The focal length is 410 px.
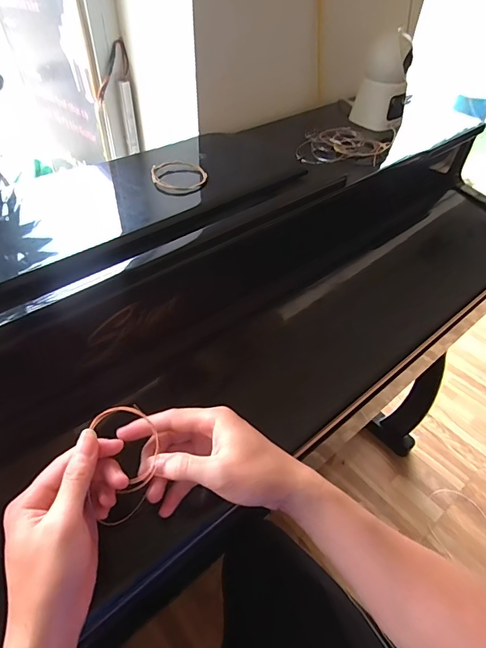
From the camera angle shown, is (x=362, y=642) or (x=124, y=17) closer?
(x=362, y=642)

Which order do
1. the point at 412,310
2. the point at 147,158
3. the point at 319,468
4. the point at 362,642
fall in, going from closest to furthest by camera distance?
the point at 362,642 → the point at 147,158 → the point at 412,310 → the point at 319,468

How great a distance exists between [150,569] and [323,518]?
16.9cm

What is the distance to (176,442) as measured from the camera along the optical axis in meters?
0.37

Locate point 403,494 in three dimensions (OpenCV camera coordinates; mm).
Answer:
(454, 480, 1148)

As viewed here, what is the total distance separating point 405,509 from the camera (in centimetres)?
112.9

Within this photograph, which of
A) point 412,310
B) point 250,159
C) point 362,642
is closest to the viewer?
point 362,642

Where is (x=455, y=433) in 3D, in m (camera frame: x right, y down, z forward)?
(0.667, 0.344, 1.277)

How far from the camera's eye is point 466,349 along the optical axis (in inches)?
59.03

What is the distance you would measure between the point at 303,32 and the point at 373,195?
39.8 centimetres

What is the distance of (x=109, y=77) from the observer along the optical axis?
2.242 ft

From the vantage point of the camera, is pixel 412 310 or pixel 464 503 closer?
pixel 412 310

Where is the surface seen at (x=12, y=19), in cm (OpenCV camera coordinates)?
(-75.4, -99.8, 133.0)

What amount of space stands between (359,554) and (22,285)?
0.38 meters

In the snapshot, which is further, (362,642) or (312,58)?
(312,58)

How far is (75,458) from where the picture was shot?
1.003 feet

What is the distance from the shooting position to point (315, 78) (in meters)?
0.70

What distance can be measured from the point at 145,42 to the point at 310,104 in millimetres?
295

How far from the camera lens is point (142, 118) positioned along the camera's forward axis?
731 millimetres

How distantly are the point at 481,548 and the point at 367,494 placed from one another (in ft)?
0.99

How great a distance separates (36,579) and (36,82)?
5.597ft

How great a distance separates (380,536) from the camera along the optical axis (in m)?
0.33

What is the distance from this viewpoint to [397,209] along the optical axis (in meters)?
0.94
